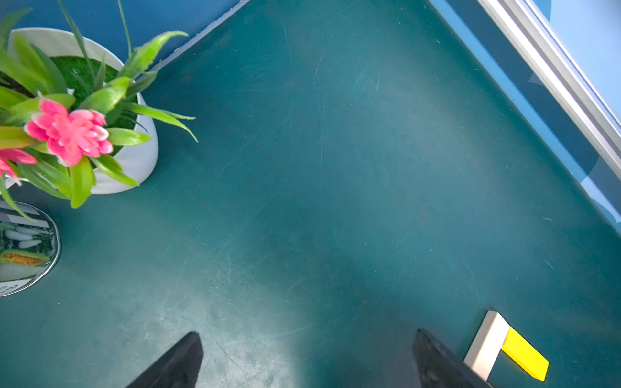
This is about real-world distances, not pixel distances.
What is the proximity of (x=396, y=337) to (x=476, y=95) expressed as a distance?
379mm

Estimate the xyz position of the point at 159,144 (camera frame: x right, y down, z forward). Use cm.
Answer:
(-15.5, -5.5, 22.6)

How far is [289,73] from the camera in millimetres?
278

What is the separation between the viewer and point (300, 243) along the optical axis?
0.251 metres

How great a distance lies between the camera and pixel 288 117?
269 mm

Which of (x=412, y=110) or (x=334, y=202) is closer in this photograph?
(x=334, y=202)

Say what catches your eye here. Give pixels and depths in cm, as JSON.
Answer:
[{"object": "tan bar", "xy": [487, 342], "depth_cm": 28.3}]

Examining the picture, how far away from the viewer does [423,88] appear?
33.4 centimetres

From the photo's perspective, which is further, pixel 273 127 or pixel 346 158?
pixel 346 158

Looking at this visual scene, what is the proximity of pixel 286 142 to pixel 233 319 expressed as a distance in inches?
7.52

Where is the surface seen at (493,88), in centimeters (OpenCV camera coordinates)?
(32.3, -18.3, 37.7)

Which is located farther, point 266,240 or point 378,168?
point 378,168

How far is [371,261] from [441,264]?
0.109 m

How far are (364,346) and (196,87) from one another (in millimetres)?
339

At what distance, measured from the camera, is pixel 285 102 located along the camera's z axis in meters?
0.270

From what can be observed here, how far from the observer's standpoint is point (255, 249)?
237 millimetres

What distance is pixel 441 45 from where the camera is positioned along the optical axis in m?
0.358

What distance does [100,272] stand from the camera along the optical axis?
7.84 inches
